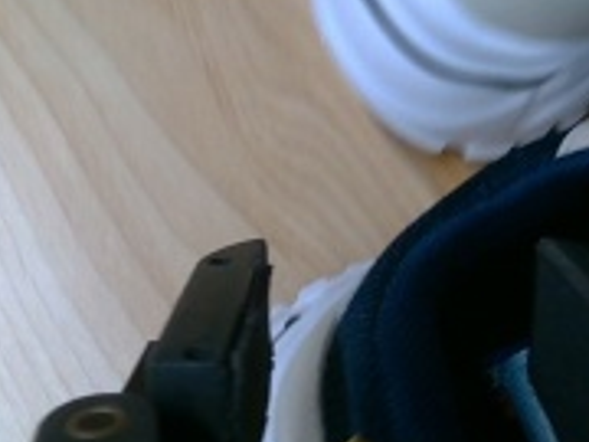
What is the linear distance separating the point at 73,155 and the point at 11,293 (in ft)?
0.135

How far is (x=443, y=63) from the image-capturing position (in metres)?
0.169

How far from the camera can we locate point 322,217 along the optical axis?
203 mm

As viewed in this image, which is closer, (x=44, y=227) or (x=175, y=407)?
(x=175, y=407)

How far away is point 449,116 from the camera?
17.8cm

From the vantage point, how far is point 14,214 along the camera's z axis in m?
0.199

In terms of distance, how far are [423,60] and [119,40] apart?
0.095 meters

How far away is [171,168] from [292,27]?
5.7 cm

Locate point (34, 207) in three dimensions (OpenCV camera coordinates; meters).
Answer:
(-0.071, -0.003, 0.200)

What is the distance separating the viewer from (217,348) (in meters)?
0.075

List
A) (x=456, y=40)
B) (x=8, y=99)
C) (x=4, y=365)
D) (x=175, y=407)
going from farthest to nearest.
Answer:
(x=8, y=99)
(x=4, y=365)
(x=456, y=40)
(x=175, y=407)

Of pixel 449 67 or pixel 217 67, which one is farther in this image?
pixel 217 67

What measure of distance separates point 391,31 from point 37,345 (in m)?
0.121

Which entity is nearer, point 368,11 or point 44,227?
point 368,11

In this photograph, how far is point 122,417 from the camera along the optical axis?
69 millimetres

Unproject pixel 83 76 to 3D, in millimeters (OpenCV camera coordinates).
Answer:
(-60, -41, 211)

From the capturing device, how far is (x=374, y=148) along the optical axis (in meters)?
0.209

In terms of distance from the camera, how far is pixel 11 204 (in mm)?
200

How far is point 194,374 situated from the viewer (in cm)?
7.2

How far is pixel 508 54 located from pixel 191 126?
0.092 m

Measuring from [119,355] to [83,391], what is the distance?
0.041 ft

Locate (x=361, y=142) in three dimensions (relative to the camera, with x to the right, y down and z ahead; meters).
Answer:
(0.020, -0.023, 0.210)

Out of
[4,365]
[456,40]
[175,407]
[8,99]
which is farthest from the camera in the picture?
[8,99]
